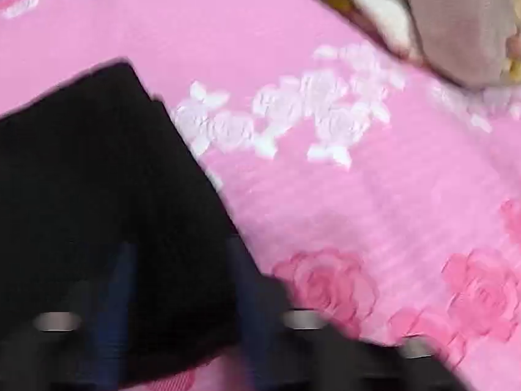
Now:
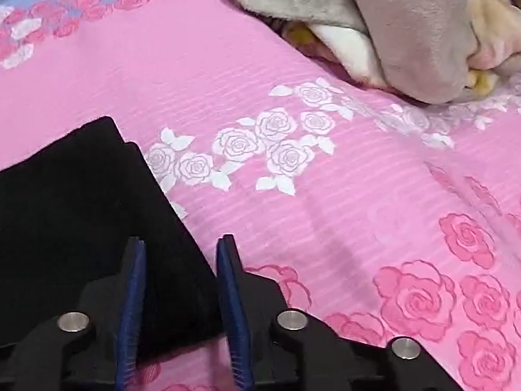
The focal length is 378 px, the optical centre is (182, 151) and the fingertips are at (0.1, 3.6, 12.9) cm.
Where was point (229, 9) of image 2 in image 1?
out of view
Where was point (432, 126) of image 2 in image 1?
[470, 108]
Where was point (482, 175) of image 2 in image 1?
[520, 164]
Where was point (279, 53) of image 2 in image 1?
[315, 15]
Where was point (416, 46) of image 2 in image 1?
[461, 20]
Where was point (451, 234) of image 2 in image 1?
[512, 222]
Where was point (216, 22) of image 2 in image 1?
out of view
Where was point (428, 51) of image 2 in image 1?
[474, 27]
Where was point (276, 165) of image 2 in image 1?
[327, 132]
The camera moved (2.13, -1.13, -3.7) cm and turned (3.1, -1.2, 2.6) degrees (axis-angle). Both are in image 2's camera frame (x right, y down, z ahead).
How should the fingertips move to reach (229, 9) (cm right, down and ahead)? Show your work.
Match in image 1: out of view, so can't triangulate
Depth by eye ≈ 33.1 cm
Right of the camera ≈ 4.3 cm
Down from the camera ≈ -13.2 cm
From the fingertips = (right, down, depth) - fingertips = (4.3, -13.2, 33.1) - (0.1, 3.6, 12.9) = (4.2, -16.8, 20.2) cm
Between the fingers? no
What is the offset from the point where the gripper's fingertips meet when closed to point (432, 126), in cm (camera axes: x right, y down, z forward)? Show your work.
Match in image 1: (470, 108)
Lens distortion: too large to triangulate
Depth by eye ≈ 26.4 cm
Right of the camera ≈ 20.8 cm
Down from the camera ≈ -2.1 cm
From the fingertips = (right, down, depth) - fingertips = (20.8, -2.1, 26.4) - (0.1, 3.6, 12.9) = (20.7, -5.7, 13.5) cm
Between the fingers? no
